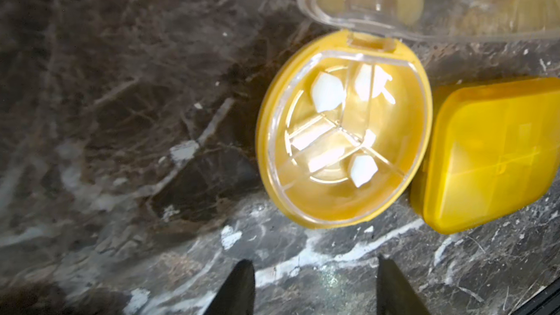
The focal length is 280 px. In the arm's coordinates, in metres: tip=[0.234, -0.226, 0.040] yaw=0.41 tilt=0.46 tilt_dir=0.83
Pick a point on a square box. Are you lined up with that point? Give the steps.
Square box: at (497, 150)
Going straight down, the gripper lands at: (285, 222)
Offset right in the picture ≈ 0.100 m
Offset up in the picture ≈ 0.023 m
Picture right, in the arm's axes = (cos(yaw), sin(yaw)) = (cos(0.41), sin(0.41)) = (0.917, 0.399)
Picture up, in the arm's axes = (-sin(yaw), cos(yaw)) = (-0.399, 0.917)
Move = offset right × picture right + offset up × picture up = 0.100 × (0.917, 0.399) + 0.023 × (-0.399, 0.917) = (0.083, 0.061) m
Target = tip + move = (0.234, -0.226) + (0.083, 0.061) = (0.317, -0.165) m
Distance to move = √(0.083² + 0.061²) = 0.103 m
Lined up (within 0.02 m)? 0.103 ≥ 0.02, so no
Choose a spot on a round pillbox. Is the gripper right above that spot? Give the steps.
Round pillbox: at (344, 129)
Going straight down, the gripper lands at: (285, 222)
Offset right in the picture ≈ 0.022 m
Offset up in the picture ≈ 0.041 m
Picture right, in the arm's axes = (cos(yaw), sin(yaw)) = (cos(0.41), sin(0.41)) = (0.917, 0.399)
Picture up, in the arm's axes = (-sin(yaw), cos(yaw)) = (-0.399, 0.917)
Move = offset right × picture right + offset up × picture up = 0.022 × (0.917, 0.399) + 0.041 × (-0.399, 0.917) = (0.004, 0.046) m
Target = tip + move = (0.234, -0.226) + (0.004, 0.046) = (0.238, -0.180) m
Distance to move = √(0.004² + 0.046²) = 0.046 m
Lined up (within 0.02 m)? 0.046 ≥ 0.02, so no
